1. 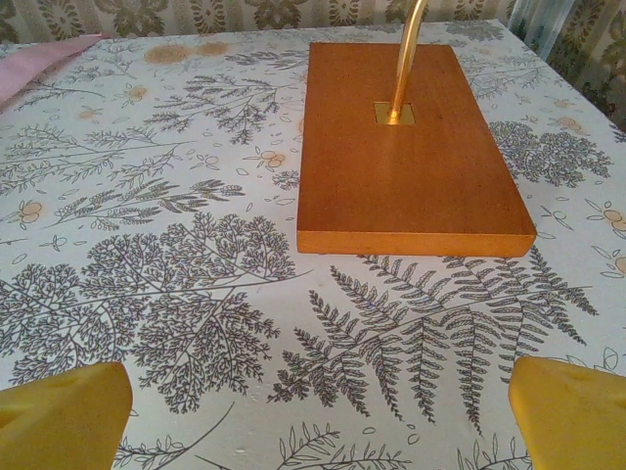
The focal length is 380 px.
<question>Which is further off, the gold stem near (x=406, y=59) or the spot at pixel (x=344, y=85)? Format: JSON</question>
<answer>{"estimate": "spot at pixel (x=344, y=85)"}</answer>
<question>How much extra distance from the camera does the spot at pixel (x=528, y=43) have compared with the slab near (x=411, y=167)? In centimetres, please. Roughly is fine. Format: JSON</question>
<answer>{"estimate_cm": 21}</answer>
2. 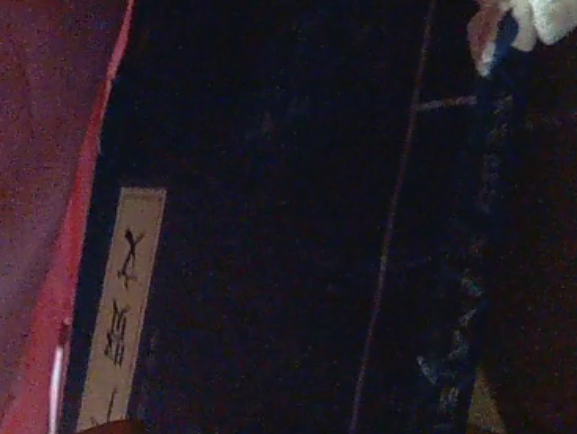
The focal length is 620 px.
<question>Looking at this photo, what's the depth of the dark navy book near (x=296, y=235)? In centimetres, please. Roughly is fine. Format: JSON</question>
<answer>{"estimate_cm": 9}</answer>
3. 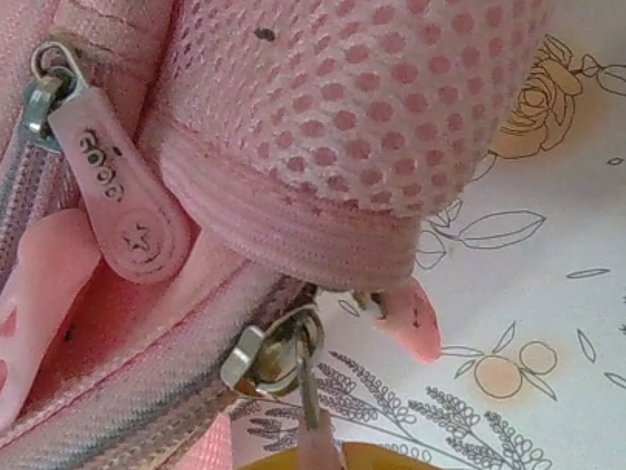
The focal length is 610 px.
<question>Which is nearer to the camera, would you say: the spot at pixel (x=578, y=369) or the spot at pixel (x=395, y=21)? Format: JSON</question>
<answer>{"estimate": "spot at pixel (x=395, y=21)"}</answer>
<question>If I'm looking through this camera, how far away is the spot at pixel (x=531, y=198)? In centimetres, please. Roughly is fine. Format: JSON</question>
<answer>{"estimate_cm": 14}</answer>
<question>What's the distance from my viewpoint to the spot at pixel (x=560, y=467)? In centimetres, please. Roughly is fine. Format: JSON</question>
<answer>{"estimate_cm": 14}</answer>
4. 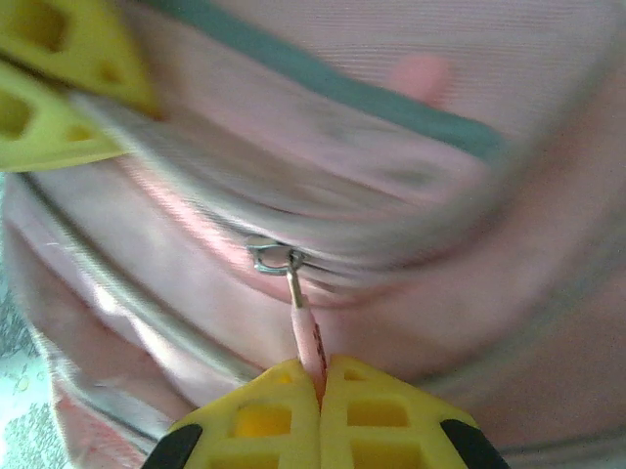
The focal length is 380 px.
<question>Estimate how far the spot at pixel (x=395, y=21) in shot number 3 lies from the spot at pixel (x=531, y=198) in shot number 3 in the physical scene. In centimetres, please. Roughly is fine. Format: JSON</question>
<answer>{"estimate_cm": 9}</answer>
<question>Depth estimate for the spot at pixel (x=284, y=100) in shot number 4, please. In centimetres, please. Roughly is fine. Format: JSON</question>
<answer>{"estimate_cm": 11}</answer>
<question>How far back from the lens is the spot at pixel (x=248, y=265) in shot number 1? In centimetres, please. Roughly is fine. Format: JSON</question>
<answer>{"estimate_cm": 20}</answer>
